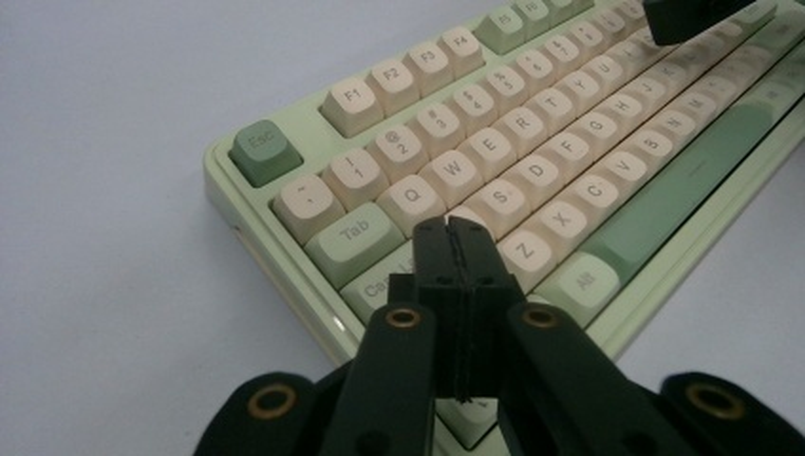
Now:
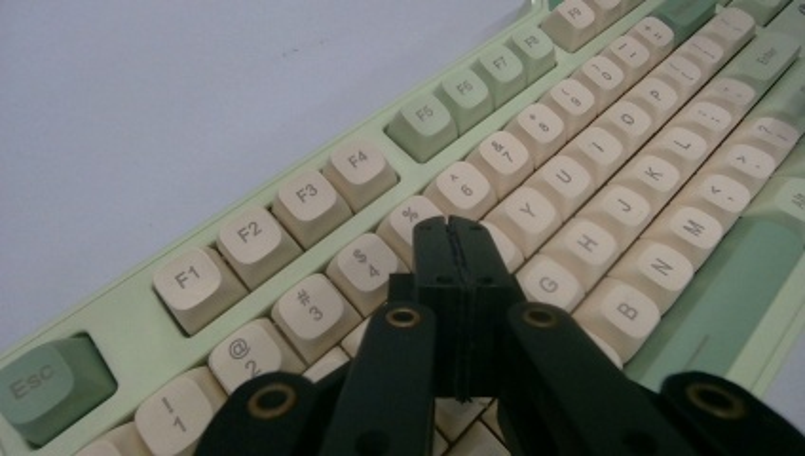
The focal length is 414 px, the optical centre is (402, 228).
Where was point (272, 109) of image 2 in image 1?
[366, 33]
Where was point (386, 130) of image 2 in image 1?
[472, 34]
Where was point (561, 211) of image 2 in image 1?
[602, 90]
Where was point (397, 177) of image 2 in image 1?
[483, 63]
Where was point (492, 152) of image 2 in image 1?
[554, 47]
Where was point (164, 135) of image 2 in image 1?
[282, 44]
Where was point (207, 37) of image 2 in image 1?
out of view
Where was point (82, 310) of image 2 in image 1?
[272, 117]
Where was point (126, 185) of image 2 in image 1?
[256, 74]
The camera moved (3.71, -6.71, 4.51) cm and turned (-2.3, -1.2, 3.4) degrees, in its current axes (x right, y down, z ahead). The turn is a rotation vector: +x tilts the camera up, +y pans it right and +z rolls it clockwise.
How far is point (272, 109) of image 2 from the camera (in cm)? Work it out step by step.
In image 1: (366, 33)
Lens distortion: small
Without the rotation = (366, 33) rotated by (2.3, 1.2, -3.4) degrees = (362, 15)
Parallax in y = 15 − 109 = -94 px
Pixels from centre = 15 − 228 = -213 px
Depth = (focal length × move down − pixels from centre × move ahead) ÷ parallax = (414 × (-6.71) − (-213) × 4.51) ÷ (-94) = (-2777.94 − (-960.63)) ÷ (-94) = -1817.31 ÷ (-94) = 19.3 cm
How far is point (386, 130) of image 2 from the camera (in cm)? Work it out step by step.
In image 1: (472, 34)
Lens distortion: small
Without the rotation = (472, 34) rotated by (2.3, 1.2, -3.4) degrees = (470, 8)
Parallax in y = 8 − 130 = -122 px
Pixels from centre = 8 − 228 = -220 px
Depth = (focal length × move down − pixels from centre × move ahead) ÷ parallax = (414 × (-6.71) − (-220) × 4.51) ÷ (-122) = (-2777.94 − (-992.2)) ÷ (-122) = -1785.74 ÷ (-122) = 14.6 cm
